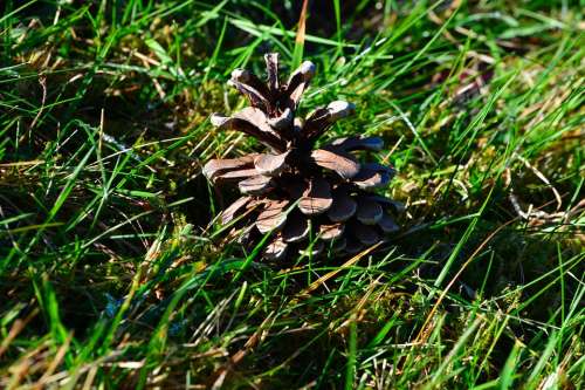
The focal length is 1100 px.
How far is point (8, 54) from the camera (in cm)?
33.6
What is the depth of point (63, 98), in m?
0.346
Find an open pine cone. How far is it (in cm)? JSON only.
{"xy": [300, 173], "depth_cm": 31.8}
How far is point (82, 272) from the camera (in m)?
0.294
